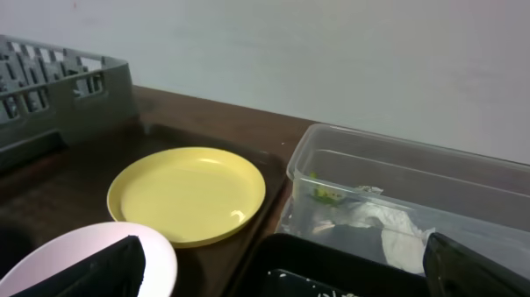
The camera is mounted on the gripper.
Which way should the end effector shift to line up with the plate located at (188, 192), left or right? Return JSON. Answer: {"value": "left"}
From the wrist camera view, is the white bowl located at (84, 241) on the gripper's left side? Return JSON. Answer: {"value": true}
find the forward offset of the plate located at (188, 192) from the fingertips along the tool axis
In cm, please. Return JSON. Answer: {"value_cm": 24.3}
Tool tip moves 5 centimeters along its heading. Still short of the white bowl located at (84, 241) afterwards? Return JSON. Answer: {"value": true}
